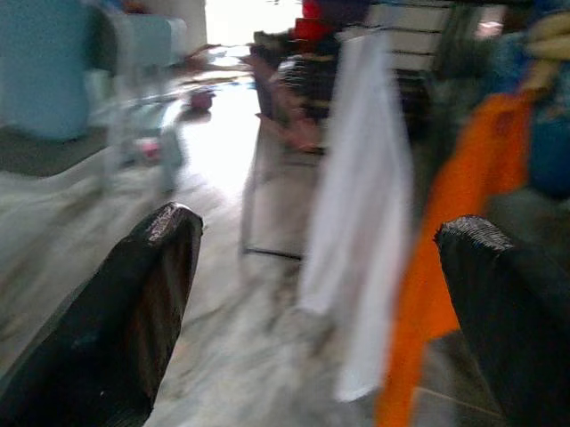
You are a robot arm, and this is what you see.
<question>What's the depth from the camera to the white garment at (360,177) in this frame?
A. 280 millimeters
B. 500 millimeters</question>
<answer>B</answer>
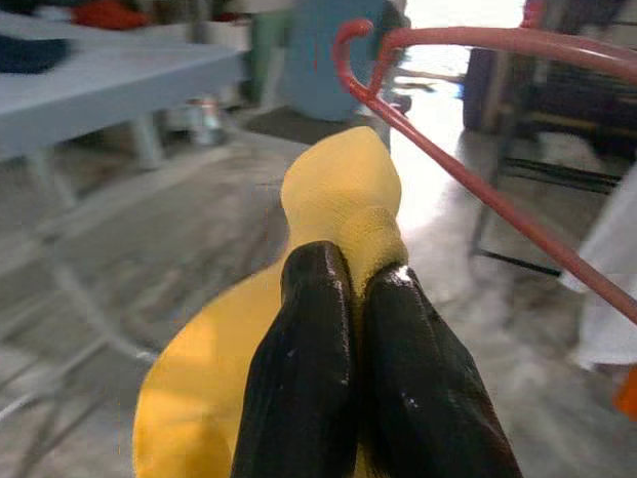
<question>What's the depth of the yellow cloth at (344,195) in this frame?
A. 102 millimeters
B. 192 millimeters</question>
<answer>A</answer>
